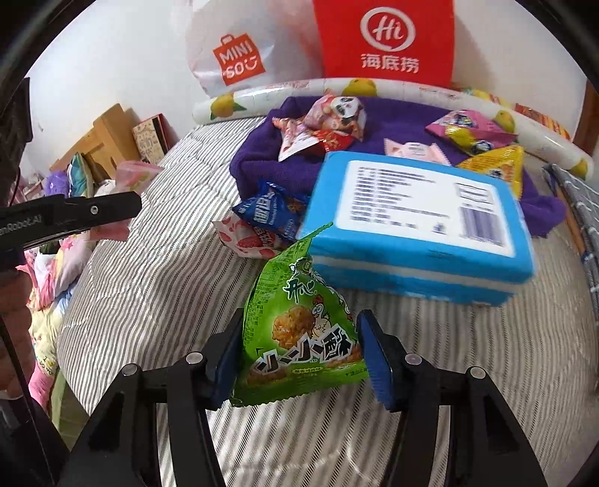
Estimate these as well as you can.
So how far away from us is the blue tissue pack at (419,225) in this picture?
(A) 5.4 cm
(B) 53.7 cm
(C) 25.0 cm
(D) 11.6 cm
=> D
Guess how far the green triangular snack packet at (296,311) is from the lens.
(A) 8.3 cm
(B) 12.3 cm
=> A
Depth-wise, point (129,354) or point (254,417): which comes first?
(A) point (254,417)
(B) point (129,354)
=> A
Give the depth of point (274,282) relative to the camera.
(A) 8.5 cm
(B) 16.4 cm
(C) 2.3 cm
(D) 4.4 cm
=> A
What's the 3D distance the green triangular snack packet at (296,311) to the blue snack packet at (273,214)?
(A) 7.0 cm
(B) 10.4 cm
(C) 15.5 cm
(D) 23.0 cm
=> B
